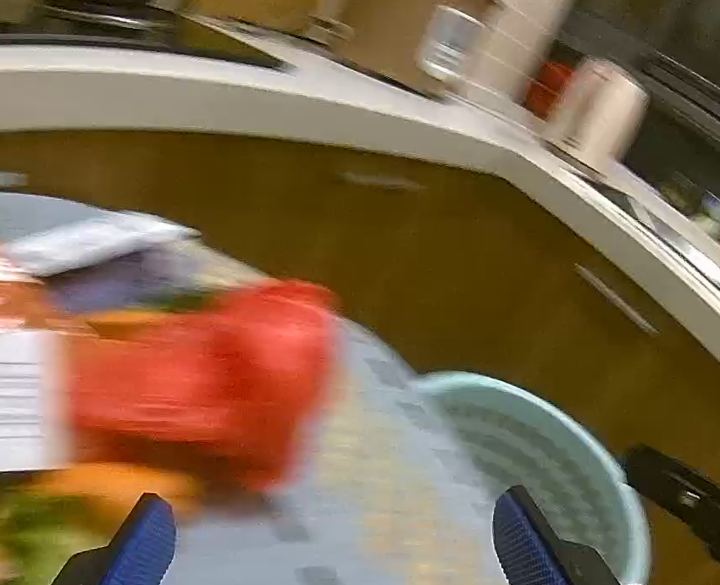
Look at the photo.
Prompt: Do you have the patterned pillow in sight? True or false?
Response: False

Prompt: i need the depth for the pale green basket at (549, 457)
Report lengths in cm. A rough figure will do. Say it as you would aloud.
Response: Fifty-two centimetres

